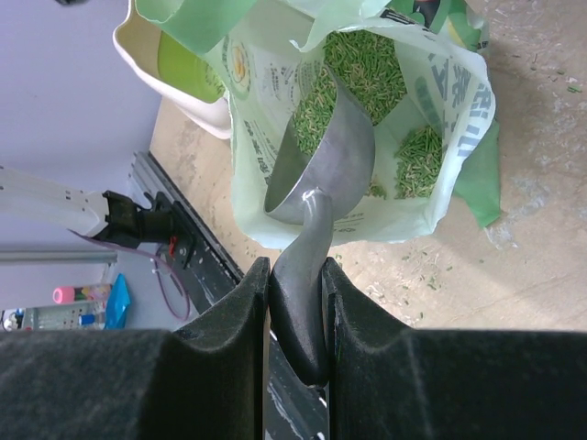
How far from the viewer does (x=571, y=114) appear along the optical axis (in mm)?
257

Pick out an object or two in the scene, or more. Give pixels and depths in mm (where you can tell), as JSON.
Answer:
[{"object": "scoop", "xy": [322, 160], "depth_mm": 169}, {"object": "litter", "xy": [353, 65]}]

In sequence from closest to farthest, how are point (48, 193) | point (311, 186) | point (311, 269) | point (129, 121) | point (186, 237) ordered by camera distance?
point (311, 269) → point (311, 186) → point (48, 193) → point (186, 237) → point (129, 121)

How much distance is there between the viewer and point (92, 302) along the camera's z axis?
0.961m

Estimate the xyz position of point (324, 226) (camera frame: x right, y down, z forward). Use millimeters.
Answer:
(10, 1, 147)

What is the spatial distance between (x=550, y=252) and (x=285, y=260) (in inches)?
9.18

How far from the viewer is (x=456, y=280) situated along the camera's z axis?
31.3cm

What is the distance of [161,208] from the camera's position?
75.1 centimetres

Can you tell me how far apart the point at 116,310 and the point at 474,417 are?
1.008m

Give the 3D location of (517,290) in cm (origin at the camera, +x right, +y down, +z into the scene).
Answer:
(17.0, 5.1, 27.8)

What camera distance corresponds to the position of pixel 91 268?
37.92 inches

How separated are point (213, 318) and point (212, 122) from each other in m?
0.398

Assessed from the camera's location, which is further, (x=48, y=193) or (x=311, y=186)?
(x=48, y=193)

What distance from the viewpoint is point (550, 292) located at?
0.262 metres

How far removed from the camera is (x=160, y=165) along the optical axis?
0.821 m

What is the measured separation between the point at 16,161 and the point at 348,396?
937mm

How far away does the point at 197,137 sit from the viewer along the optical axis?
679 millimetres

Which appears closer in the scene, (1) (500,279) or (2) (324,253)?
(2) (324,253)
